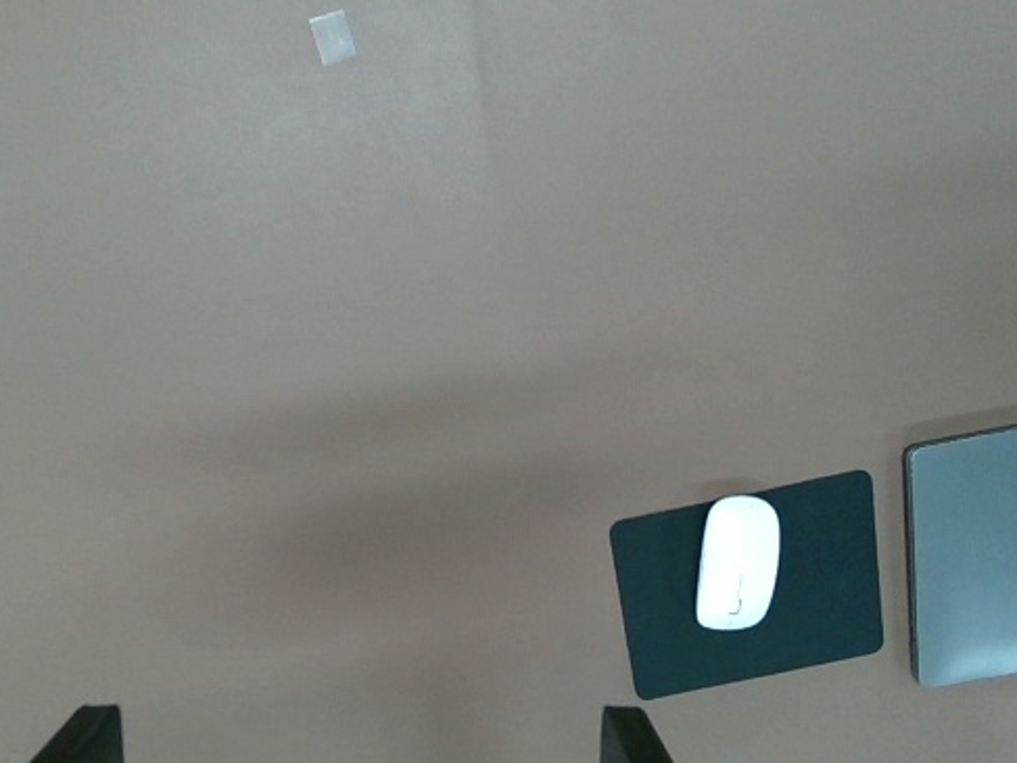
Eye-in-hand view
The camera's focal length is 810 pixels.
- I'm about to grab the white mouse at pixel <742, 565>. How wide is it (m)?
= 0.059
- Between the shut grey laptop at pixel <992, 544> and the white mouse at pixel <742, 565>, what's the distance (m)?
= 0.204
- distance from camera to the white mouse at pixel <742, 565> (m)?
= 0.618
